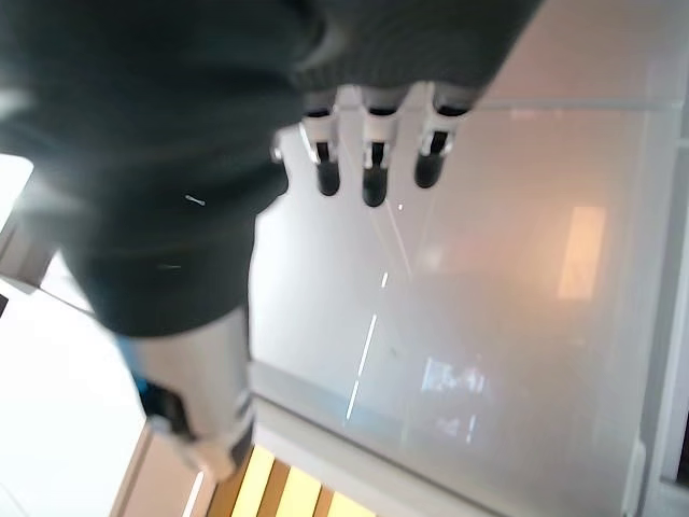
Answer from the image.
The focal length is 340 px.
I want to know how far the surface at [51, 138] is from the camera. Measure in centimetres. 4.5 centimetres
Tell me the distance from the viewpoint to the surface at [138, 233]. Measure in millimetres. 55 millimetres
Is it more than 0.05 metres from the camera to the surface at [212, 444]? Yes
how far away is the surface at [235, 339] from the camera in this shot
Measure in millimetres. 74 millimetres
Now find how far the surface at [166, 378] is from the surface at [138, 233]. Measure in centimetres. 3.3 centimetres
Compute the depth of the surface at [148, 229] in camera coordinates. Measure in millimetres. 55 millimetres
